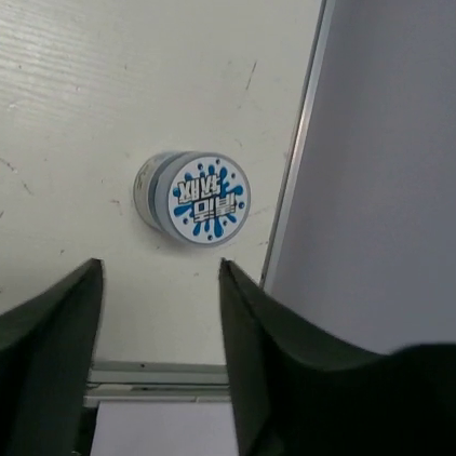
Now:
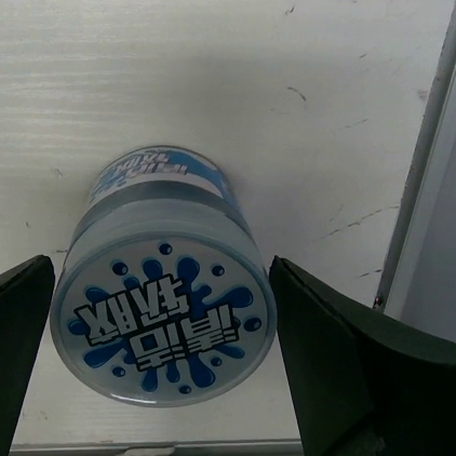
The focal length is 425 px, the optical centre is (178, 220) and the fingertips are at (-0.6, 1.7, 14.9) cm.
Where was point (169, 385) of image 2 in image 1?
[204, 233]
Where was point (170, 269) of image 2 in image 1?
[217, 171]
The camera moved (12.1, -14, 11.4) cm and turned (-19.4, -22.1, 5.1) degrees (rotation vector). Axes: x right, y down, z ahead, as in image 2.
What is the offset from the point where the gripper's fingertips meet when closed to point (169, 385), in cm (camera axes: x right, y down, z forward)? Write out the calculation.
Match in image 1: (204, 233)
Lens distortion: small
With the camera's turn undone = (204, 233) rotated by (19.4, 22.1, -5.1) degrees = (384, 65)
Shift in y = 65 − 385 = -320 px
Pixels from centre = 65 − 220 = -155 px
Depth = (focal length × move down − pixels from centre × move ahead) / shift = (425 × (-14) − (-155) × 11.4) / (-320) = (-5950 − (-1767)) / (-320) = -4183 / (-320) = 13.1 cm
Right of the camera = (x − centre x) × depth / focal length = (169 − 178) × 13.1 / 425 = -0.3 cm
Down from the camera = (y − centre y) × depth / focal length = (385 − 220) × 13.1 / 425 = 5.1 cm
From the fingertips = (right, down, depth) − fingertips = (-0.3, 5.1, 13.1) − (-0.6, 1.7, 14.9) = (0.3, 3.4, -1.8) cm
Would the fingertips close on that exact spot? maybe
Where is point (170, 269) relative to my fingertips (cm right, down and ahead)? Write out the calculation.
Match in image 1: (217, 171)
Lens distortion: small
With the camera's turn undone = (217, 171) rotated by (19.4, 22.1, -5.1) degrees = (402, -19)
Shift in y = -19 − 269 = -288 px
Pixels from centre = -19 − 220 = -239 px
Depth = (focal length × move down − pixels from centre × move ahead) / shift = (425 × (-14) − (-239) × 11.4) / (-288) = (-5950 − (-2724.6)) / (-288) = -3225.4 / (-288) = 11.2 cm
Right of the camera = (x − centre x) × depth / focal length = (170 − 178) × 11.2 / 425 = -0.2 cm
Down from the camera = (y − centre y) × depth / focal length = (269 − 220) × 11.2 / 425 = 1.3 cm
From the fingertips = (right, down, depth) − fingertips = (-0.2, 1.3, 11.2) − (-0.6, 1.7, 14.9) = (0.4, -0.4, -3.7) cm
Would the fingertips close on that exact spot? no
